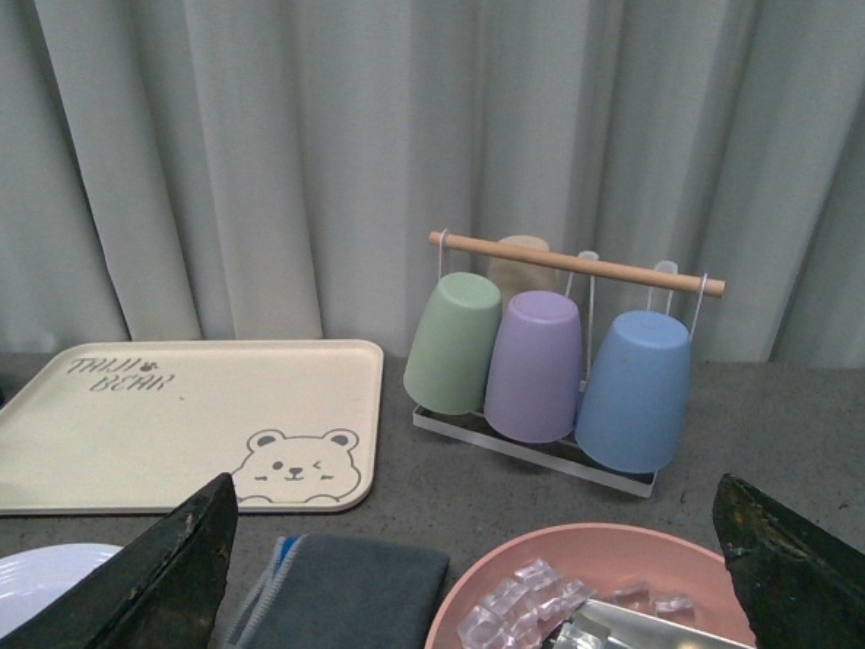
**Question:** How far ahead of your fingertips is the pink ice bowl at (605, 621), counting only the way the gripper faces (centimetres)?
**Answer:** 11.2

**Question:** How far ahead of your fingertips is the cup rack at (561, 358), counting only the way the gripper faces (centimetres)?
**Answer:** 29.9

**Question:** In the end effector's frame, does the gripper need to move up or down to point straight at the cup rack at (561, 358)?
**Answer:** down

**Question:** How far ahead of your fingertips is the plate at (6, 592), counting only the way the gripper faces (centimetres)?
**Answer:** 18.8

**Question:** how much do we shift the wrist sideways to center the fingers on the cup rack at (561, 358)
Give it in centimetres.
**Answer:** 9.9 right

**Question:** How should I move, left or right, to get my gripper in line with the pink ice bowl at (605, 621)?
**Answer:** right

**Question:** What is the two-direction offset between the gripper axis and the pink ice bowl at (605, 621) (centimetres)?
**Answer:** 8.8 right and 19.4 down

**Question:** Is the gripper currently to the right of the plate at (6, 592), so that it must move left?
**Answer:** yes

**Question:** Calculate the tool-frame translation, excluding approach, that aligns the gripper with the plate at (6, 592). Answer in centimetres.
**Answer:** 29.3 left and 27.3 down

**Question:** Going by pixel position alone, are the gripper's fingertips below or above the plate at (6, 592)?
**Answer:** above

